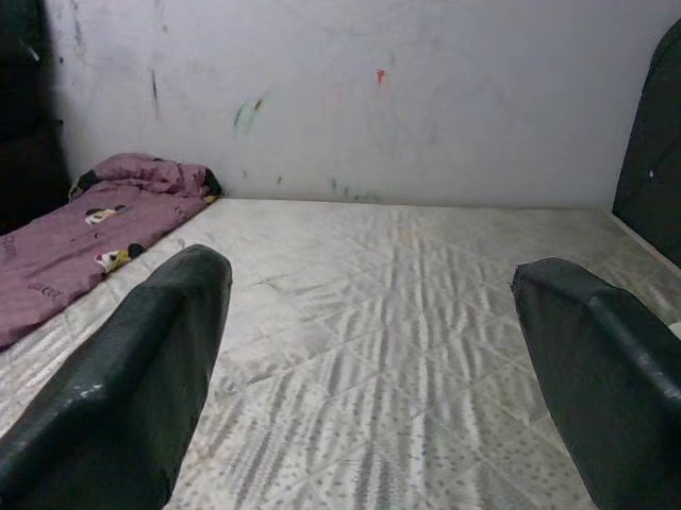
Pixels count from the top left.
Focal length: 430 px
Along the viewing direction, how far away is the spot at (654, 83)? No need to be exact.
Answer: ~43 inches
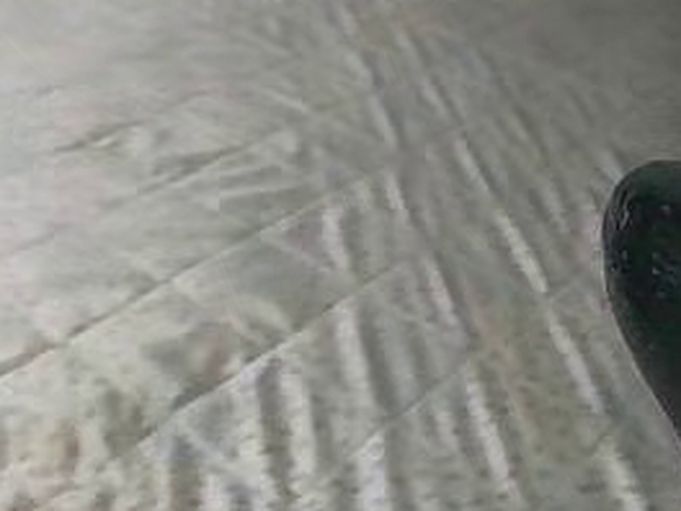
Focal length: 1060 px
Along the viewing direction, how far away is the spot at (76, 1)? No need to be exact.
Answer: ~44 inches
